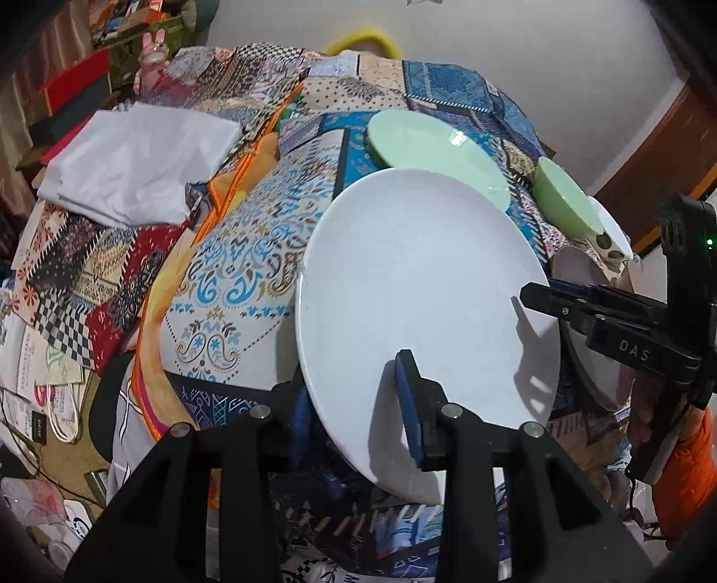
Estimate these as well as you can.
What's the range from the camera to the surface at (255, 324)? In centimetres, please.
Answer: 15.2 cm.
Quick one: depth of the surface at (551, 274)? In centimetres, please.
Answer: 21.4 cm.
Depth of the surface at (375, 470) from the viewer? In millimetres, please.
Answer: 91 mm.
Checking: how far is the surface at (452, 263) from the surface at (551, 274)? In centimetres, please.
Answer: 13.4 cm.
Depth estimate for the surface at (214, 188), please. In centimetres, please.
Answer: 30.5 cm.
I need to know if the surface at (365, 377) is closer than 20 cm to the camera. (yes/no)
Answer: Yes.
